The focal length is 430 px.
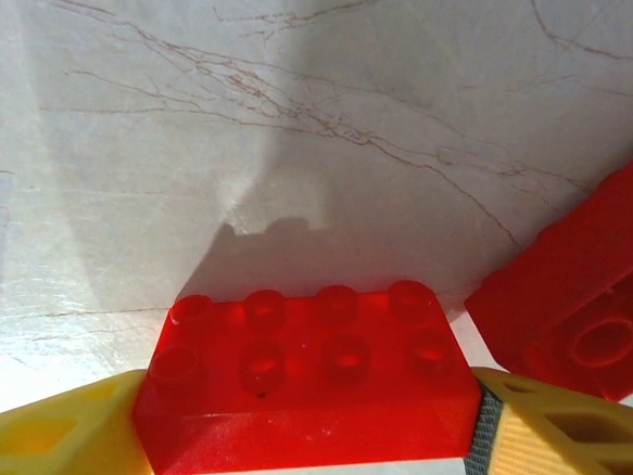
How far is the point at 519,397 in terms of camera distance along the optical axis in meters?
0.076

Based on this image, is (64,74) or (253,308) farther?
(253,308)

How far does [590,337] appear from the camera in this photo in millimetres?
89

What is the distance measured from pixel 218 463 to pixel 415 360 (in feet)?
0.143

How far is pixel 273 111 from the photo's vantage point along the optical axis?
0.080 metres

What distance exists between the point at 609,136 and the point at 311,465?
0.090 m

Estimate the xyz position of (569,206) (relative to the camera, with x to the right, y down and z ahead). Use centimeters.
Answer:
(5.6, -0.7, 9.5)

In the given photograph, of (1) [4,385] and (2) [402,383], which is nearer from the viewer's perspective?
(2) [402,383]

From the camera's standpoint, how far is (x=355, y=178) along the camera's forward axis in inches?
3.48

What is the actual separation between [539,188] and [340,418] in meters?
0.063

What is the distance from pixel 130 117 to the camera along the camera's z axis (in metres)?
0.079

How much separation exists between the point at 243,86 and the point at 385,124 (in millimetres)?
28

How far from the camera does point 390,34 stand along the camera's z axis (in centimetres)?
7.5

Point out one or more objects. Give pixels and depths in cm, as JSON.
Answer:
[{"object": "red brick", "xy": [307, 387], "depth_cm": 8.1}]

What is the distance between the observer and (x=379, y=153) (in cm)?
8.6

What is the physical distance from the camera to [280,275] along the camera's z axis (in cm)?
10.0

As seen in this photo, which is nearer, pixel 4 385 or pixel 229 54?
pixel 229 54

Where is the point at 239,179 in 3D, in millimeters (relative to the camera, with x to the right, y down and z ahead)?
(-16, -12, 87)
